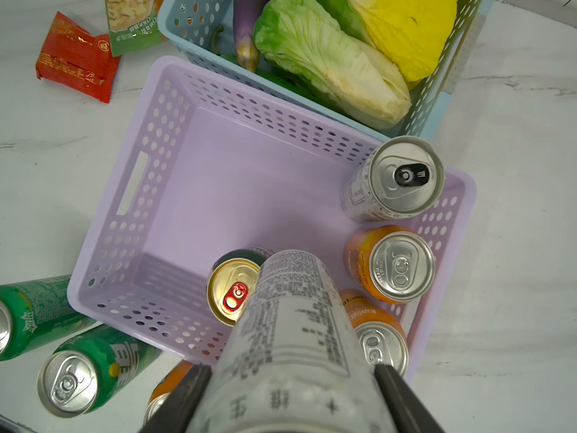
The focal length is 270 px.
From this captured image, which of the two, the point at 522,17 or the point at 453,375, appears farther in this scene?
the point at 522,17

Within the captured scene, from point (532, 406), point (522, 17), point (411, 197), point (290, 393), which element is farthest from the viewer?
point (522, 17)

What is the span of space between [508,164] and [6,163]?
648 millimetres

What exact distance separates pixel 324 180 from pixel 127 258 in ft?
0.831

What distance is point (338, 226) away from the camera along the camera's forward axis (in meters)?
0.338

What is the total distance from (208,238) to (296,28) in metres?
0.237

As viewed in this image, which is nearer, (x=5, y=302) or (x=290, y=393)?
(x=290, y=393)

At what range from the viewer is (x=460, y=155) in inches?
13.39

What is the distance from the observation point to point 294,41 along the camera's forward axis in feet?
0.889

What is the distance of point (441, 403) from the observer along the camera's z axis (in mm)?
320

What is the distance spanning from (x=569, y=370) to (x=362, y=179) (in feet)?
1.186

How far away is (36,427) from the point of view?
339mm

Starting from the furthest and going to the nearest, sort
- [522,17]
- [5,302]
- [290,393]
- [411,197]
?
[522,17] → [5,302] → [411,197] → [290,393]

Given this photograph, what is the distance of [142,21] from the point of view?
364 millimetres

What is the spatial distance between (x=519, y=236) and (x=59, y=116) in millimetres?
607

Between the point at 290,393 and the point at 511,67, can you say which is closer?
the point at 290,393

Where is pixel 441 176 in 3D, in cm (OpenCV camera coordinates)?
(11.1, -2.7, 19.6)

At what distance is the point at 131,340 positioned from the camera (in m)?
0.278

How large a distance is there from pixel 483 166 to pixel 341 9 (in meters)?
0.241

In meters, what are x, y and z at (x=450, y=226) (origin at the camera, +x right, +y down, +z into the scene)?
(0.157, 0.009, 0.259)

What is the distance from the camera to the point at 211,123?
0.357 metres

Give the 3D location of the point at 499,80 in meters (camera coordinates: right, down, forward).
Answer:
(0.269, -0.160, 0.345)

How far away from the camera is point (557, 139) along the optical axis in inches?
13.20
